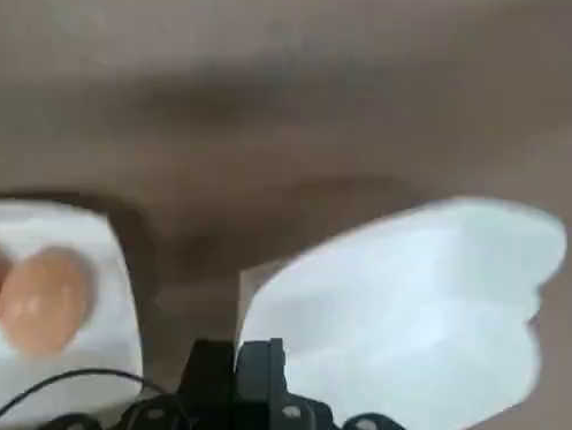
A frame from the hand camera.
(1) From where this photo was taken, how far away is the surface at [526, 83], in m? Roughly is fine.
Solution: 0.27 m.
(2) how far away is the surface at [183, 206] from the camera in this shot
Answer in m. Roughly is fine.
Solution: 0.26 m.
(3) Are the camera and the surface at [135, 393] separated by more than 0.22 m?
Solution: Yes.
